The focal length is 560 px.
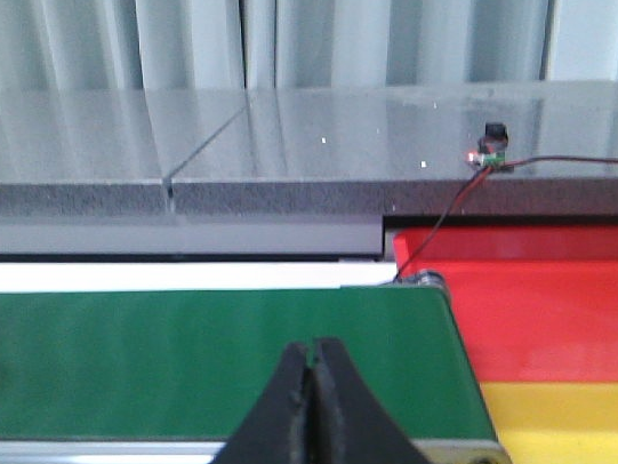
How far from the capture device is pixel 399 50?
1171mm

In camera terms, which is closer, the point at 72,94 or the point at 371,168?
the point at 371,168

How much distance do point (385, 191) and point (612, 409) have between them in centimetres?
28.0

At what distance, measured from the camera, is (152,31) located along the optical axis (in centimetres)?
117.4

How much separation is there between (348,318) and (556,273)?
28.6 centimetres

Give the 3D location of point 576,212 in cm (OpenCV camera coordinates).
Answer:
(26.2, -2.0, 55.5)

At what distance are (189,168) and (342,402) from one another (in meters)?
0.56

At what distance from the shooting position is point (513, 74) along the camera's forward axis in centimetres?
117.0

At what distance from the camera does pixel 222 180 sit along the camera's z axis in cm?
57.7

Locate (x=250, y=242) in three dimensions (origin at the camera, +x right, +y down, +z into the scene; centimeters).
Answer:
(-6.4, 1.2, 61.8)

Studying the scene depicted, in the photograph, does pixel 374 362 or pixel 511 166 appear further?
pixel 511 166

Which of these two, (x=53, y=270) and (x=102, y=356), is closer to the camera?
(x=102, y=356)

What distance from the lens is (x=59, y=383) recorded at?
32.4 centimetres

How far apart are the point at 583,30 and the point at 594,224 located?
0.69 meters

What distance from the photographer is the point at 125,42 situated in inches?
46.90

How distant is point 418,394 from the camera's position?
302 millimetres

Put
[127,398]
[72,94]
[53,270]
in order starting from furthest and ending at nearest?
[72,94] > [53,270] > [127,398]

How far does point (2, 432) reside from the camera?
29.1cm

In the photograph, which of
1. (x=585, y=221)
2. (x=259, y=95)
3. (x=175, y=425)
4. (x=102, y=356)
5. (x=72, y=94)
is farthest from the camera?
(x=72, y=94)

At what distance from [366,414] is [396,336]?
276 millimetres

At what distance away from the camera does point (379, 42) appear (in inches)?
45.50

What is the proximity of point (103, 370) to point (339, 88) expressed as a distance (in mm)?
887

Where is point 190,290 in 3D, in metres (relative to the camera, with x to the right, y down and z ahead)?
(-0.088, 0.044, 0.417)
